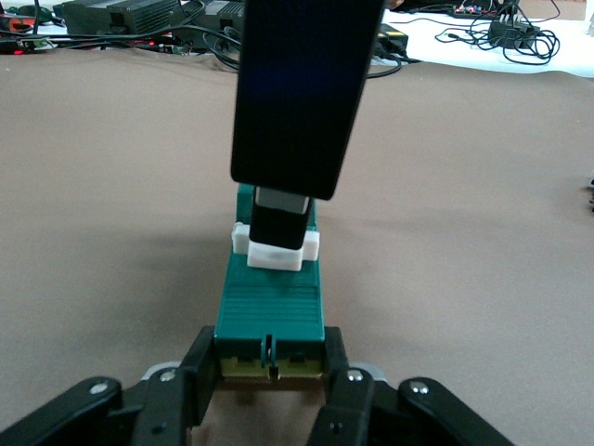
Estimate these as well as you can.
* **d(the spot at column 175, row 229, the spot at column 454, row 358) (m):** 0.177
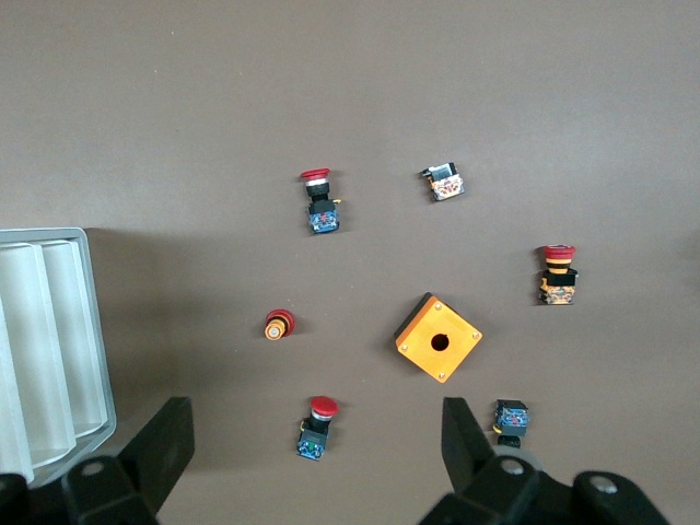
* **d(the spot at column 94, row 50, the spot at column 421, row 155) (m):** 0.434
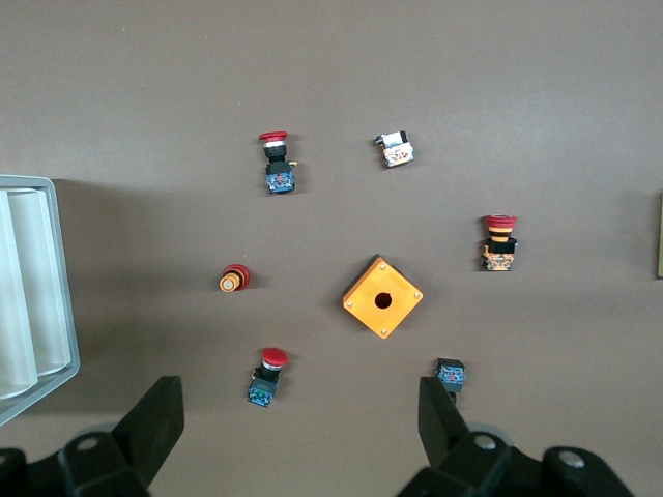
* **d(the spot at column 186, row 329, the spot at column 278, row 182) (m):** 0.256
